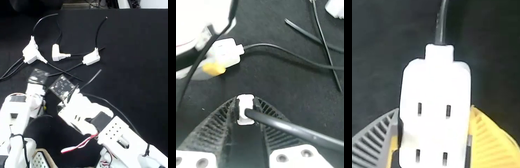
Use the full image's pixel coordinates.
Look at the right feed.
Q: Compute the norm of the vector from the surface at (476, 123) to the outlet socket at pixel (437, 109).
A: Close to 1.8 cm.
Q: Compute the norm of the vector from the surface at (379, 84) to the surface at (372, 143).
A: Close to 3.5 cm.
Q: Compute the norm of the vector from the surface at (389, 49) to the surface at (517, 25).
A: Close to 6.0 cm.
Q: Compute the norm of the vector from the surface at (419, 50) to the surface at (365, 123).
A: Close to 4.7 cm.
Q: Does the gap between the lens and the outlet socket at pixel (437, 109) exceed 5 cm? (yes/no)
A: Yes
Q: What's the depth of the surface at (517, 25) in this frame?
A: I'd estimate 11.6 cm.
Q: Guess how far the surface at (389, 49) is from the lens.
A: Estimated at 12.0 cm.
